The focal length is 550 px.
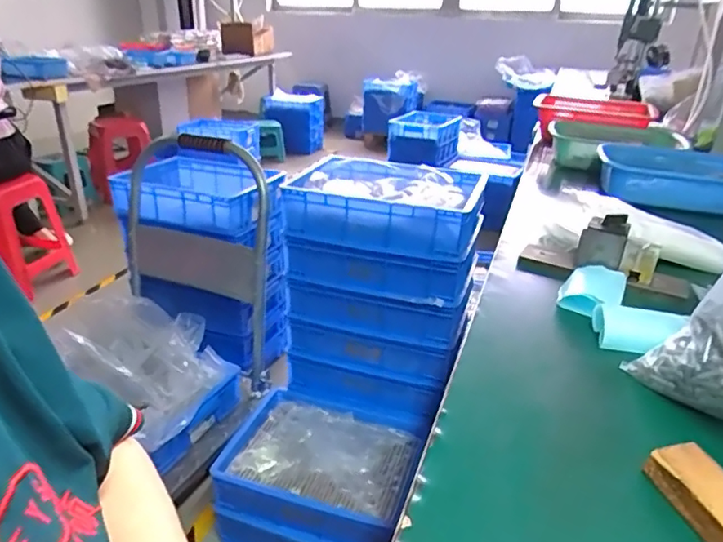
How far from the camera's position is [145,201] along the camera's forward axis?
4.752 ft

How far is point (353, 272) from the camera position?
3.802 feet

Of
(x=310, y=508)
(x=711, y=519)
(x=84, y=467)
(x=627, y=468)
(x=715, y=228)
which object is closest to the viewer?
(x=84, y=467)

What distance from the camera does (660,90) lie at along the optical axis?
173.3 cm

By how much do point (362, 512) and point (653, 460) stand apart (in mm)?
741

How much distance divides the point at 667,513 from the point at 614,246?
388 millimetres

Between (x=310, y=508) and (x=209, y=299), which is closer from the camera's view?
(x=310, y=508)

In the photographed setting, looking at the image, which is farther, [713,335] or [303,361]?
[303,361]

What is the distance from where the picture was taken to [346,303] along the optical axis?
120.3cm

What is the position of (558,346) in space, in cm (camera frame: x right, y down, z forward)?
(21.2, 8.2, 58.9)

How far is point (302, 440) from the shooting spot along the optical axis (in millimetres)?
1195

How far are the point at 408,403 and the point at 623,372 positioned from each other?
74.8 cm

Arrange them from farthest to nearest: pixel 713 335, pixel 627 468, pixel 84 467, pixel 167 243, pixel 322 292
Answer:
pixel 167 243 > pixel 322 292 > pixel 713 335 > pixel 627 468 > pixel 84 467

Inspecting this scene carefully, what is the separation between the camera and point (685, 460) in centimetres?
40.5

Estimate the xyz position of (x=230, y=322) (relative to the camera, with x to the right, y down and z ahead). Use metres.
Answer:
(-0.373, 0.146, 1.560)

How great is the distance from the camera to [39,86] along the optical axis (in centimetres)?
222.0

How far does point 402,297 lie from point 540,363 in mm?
610

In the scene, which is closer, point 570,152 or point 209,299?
point 570,152

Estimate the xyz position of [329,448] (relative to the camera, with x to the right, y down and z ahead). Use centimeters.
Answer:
(-6.8, 37.7, 116.0)

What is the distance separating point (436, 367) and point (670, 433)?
0.756 m

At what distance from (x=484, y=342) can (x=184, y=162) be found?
4.527 feet

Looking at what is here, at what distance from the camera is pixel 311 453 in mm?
1160

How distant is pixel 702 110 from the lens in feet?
4.371
